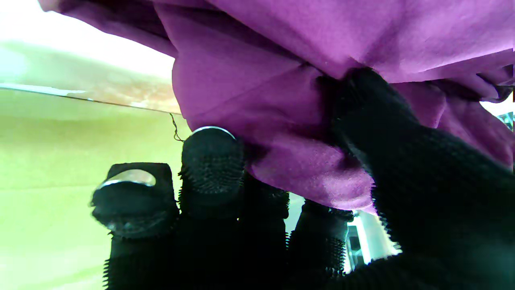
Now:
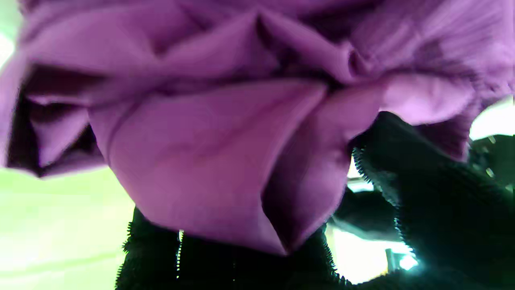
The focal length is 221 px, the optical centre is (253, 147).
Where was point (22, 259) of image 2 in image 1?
[64, 265]
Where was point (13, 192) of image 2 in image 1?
[40, 188]
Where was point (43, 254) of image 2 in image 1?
[87, 257]
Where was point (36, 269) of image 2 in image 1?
[82, 275]
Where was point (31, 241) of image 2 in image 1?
[71, 244]
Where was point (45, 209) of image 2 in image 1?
[80, 205]
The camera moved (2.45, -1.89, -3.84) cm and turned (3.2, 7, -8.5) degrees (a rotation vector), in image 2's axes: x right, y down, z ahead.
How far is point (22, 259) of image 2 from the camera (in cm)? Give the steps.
Match in image 1: (64, 265)
Lens distortion: too large to triangulate
Depth ≈ 13.8 cm
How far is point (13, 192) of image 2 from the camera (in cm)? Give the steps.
Match in image 1: (40, 188)
Lens distortion: too large to triangulate
Depth ≈ 13.9 cm
